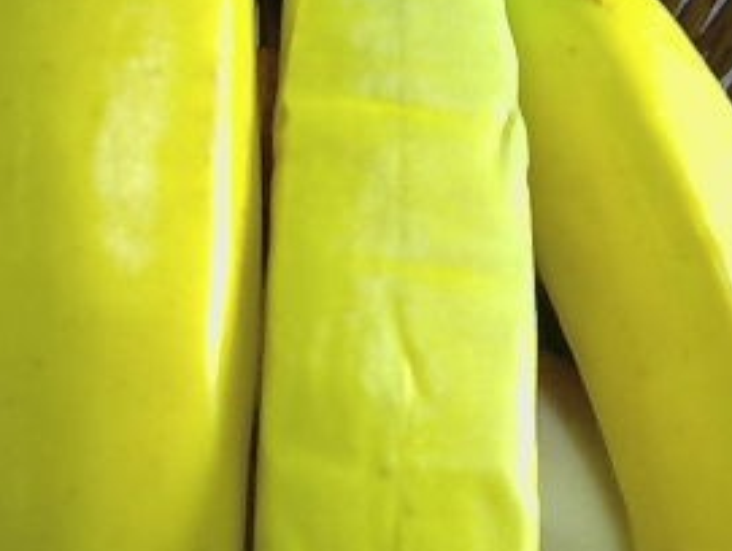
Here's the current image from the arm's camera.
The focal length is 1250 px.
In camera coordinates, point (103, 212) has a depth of 14.4 centimetres.
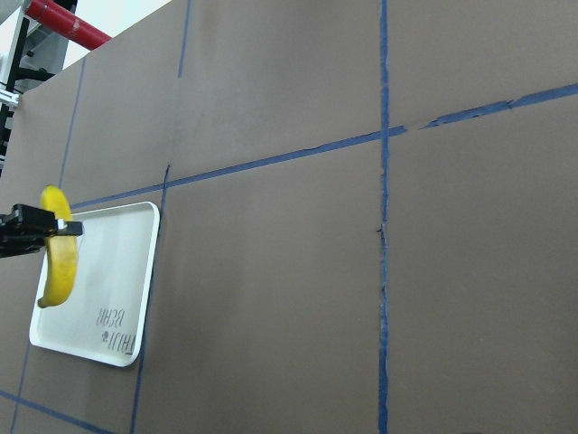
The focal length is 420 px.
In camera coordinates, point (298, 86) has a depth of 57.4 centimetres.
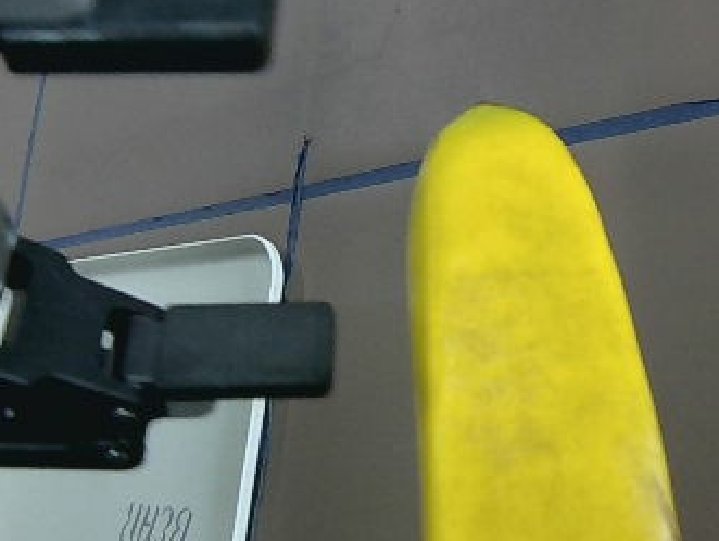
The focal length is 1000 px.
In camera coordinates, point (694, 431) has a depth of 42.5 centimetres.
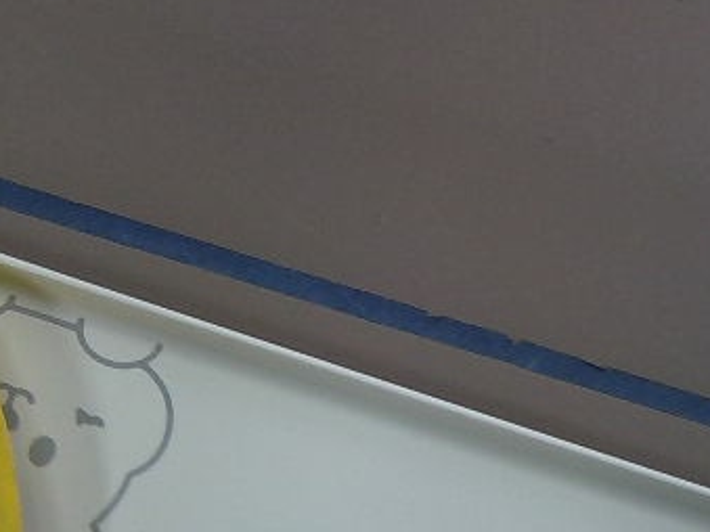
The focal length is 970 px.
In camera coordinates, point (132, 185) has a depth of 36.4 centimetres.
